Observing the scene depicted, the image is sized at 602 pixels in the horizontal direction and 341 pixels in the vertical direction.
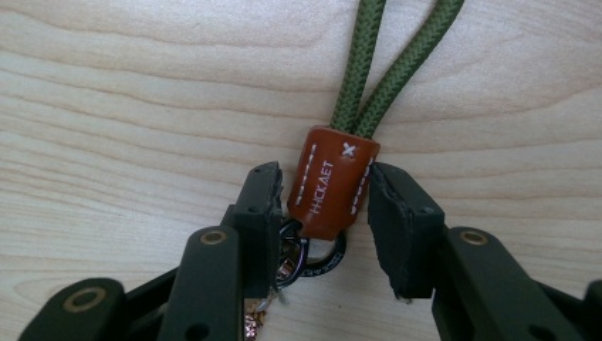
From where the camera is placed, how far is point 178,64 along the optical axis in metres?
0.11

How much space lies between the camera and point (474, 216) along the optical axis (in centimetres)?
11.3

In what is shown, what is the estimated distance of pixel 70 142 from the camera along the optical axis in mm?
116

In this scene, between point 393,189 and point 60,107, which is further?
point 60,107

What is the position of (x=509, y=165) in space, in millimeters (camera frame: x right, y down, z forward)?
(74, -2, 108)

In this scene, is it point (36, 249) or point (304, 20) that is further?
point (36, 249)

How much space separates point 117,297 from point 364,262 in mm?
88

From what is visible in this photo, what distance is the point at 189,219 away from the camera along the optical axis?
12.1 centimetres

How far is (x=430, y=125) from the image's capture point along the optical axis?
10.6cm

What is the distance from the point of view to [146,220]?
123mm

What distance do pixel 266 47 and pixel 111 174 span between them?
7.6cm

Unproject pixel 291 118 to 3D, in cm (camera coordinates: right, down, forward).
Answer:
(-0.3, -1.8, 10.8)

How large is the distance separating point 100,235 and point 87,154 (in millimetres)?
34

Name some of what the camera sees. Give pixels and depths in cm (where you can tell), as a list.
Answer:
- doubled green cord [358, 60]
- brown leather key tag [331, 182]: 8.5 cm

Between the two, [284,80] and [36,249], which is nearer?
[284,80]

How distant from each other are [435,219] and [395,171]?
21 millimetres

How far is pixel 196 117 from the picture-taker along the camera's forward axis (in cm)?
11.1

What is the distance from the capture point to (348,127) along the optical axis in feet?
0.28
